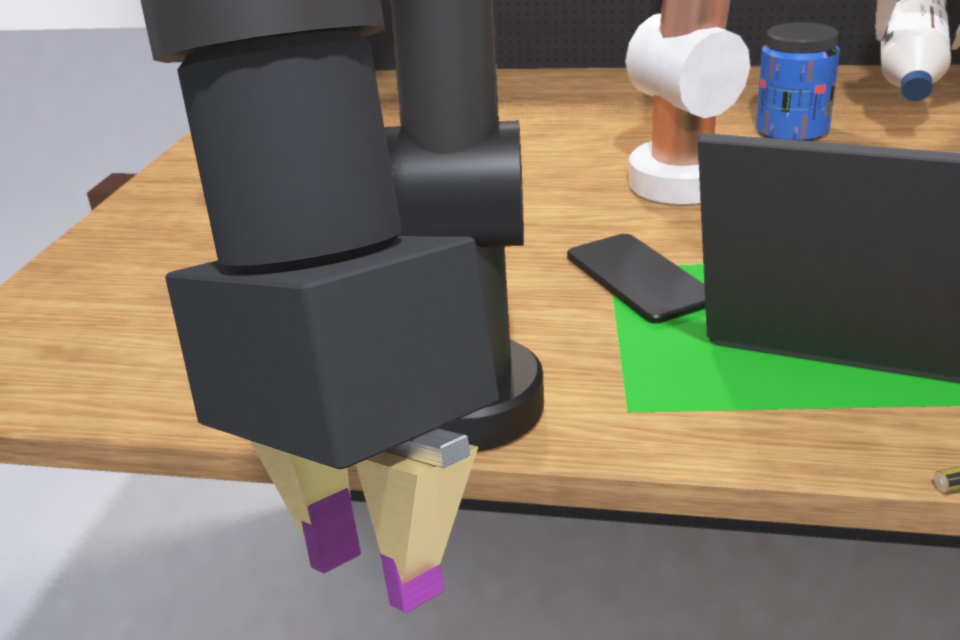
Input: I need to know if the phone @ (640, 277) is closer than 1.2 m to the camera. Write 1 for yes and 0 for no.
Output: 1
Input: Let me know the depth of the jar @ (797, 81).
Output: About 1.06 m.
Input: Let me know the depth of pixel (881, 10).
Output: About 1.02 m.
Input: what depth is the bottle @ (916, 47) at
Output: About 1.01 m.
